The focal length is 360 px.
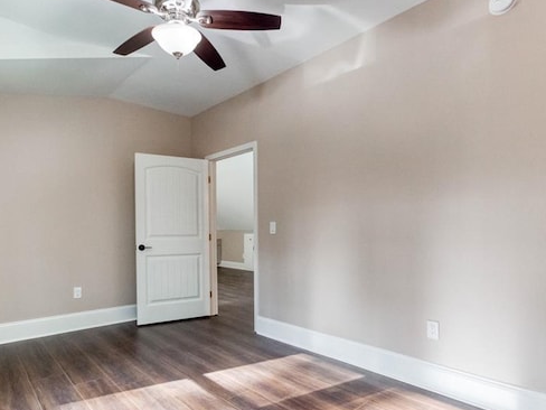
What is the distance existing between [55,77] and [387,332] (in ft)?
12.1

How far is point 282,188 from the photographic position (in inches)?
142

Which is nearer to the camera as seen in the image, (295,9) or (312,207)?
(295,9)

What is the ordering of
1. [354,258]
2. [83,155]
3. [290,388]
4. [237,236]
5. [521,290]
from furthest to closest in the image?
1. [237,236]
2. [83,155]
3. [354,258]
4. [290,388]
5. [521,290]

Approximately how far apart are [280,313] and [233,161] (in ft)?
11.8

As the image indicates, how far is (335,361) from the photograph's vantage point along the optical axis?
9.71 ft

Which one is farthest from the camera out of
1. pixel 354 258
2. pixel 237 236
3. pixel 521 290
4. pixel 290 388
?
pixel 237 236

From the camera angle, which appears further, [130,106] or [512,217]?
[130,106]

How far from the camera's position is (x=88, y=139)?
13.4ft

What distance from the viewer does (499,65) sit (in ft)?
7.25

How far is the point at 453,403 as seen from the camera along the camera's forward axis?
2.25 m

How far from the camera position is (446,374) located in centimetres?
236

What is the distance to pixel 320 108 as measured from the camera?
3.24 m

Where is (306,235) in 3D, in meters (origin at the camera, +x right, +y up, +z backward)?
(0.30, -0.29, -3.34)

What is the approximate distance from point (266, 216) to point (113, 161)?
2008 millimetres

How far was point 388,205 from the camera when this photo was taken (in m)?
2.72

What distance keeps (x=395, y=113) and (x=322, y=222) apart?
1054 mm

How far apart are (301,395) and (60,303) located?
2.88m

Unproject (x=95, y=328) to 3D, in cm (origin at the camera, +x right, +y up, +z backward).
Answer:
(-198, -138, -391)

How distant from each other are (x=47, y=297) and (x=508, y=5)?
4562mm

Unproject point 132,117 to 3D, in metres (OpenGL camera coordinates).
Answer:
(-1.74, 1.08, -4.45)

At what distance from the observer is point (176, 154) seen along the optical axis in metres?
4.85
